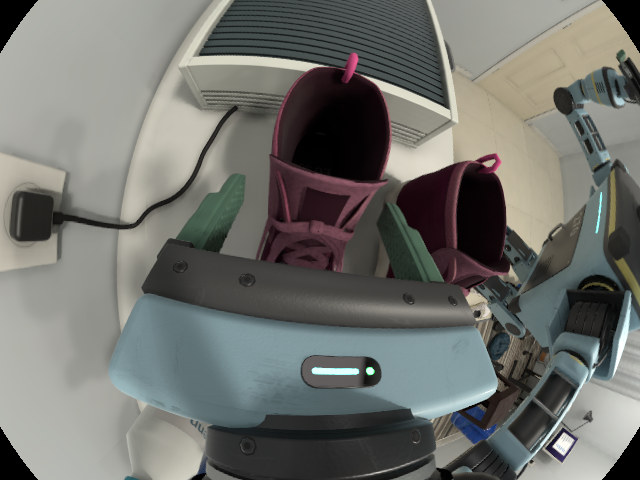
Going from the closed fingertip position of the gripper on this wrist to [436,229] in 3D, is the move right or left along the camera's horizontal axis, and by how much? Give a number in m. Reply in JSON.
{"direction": "right", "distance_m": 0.086}

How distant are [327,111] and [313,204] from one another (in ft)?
0.358

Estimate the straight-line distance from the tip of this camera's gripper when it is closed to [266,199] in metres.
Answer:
0.105

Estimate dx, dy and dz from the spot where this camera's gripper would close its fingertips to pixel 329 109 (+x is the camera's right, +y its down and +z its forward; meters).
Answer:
(0.011, -0.084, 0.018)

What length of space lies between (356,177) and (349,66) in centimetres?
8.2

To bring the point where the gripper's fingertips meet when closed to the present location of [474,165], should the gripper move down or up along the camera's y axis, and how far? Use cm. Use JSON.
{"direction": "up", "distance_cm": 2.7}

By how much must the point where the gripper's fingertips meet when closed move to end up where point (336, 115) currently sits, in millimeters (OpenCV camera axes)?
(18, -83, 26)

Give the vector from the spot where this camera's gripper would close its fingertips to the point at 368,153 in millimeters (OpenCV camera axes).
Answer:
(37, -33, -5)

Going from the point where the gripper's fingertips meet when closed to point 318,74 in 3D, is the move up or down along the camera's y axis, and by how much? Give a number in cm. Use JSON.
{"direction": "up", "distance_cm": 7.6}

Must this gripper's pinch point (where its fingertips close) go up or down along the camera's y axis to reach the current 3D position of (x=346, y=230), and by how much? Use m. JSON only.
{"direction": "down", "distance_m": 0.021}

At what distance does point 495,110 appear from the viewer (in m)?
1.287

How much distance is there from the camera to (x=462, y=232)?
7.38 inches

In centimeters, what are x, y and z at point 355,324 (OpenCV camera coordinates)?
(0.9, 2.2, 5.6)

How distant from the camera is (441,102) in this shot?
180 millimetres

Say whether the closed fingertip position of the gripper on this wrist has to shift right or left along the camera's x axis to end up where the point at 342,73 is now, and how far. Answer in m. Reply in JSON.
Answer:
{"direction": "right", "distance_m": 0.017}

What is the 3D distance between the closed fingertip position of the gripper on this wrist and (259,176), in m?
0.115

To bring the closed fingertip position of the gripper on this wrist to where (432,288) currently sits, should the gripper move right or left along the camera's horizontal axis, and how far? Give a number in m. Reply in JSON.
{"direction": "right", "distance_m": 0.044}

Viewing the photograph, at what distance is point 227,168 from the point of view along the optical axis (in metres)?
0.229

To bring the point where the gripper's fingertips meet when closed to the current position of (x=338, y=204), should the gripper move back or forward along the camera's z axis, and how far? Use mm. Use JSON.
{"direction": "back", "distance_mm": 35}

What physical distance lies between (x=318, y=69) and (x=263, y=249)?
14.8cm
